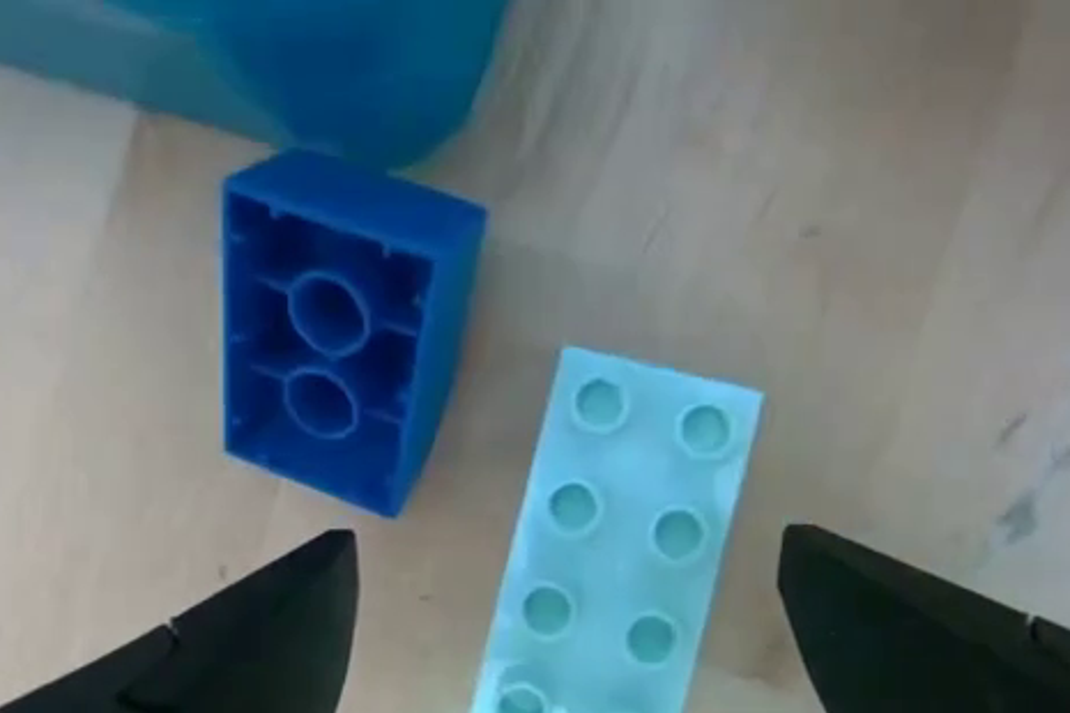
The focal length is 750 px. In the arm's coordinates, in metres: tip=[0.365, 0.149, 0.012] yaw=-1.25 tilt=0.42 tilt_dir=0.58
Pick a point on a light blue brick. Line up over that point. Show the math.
Light blue brick: pixel (622, 566)
Spot straight below the gripper: (565, 548)
Error right in the picture ≈ 0.009 m
Error up in the picture ≈ -0.002 m
Picture right, in the arm's axes = (cos(yaw), sin(yaw)) = (cos(-1.25), sin(-1.25)) = (0.315, -0.949)
Picture up, in the arm's axes = (-sin(yaw), cos(yaw)) = (0.949, 0.315)
Move = error right * picture right + error up * picture up = 0.009 * (0.315, -0.949) + (-0.002) * (0.949, 0.315) = (0.001, -0.009) m
New position = tip + move = (0.365, 0.149) + (0.001, -0.009) = (0.366, 0.140) m
Distance to move = sqrt(0.001^2 + (-0.009)^2) = 0.009 m
Lined up before moving (within 0.02 m)? 0.009 < 0.02, so yes
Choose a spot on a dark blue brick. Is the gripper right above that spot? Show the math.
Dark blue brick: pixel (339, 330)
Spot straight below the gripper: (565, 548)
Error right in the picture ≈ -0.032 m
Error up in the picture ≈ 0.033 m
Picture right, in the arm's axes = (cos(yaw), sin(yaw)) = (cos(-1.25), sin(-1.25)) = (0.315, -0.949)
Picture up, in the arm's axes = (-sin(yaw), cos(yaw)) = (0.949, 0.315)
Move = error right * picture right + error up * picture up = -0.032 * (0.315, -0.949) + 0.033 * (0.949, 0.315) = (0.021, 0.041) m
New position = tip + move = (0.365, 0.149) + (0.021, 0.041) = (0.386, 0.190) m
Distance to move = sqrt(0.021^2 + 0.041^2) = 0.046 m
Lined up (within 0.02 m)? 0.046 >= 0.02, so no
